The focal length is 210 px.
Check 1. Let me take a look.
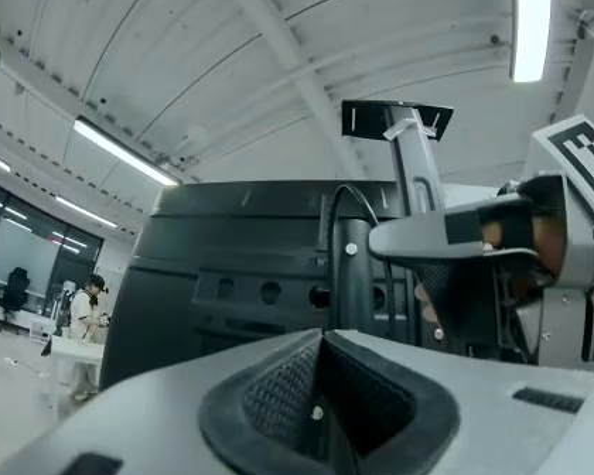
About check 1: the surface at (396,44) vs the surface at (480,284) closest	The surface at (480,284)
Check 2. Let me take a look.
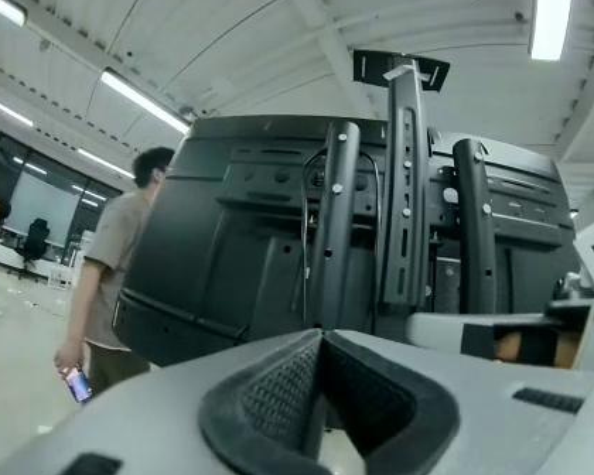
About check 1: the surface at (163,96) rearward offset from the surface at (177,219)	40.2 inches
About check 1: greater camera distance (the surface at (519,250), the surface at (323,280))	The surface at (323,280)
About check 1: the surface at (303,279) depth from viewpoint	11.0 inches
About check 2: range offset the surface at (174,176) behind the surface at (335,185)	10.6 inches
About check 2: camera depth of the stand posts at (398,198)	12.3 inches
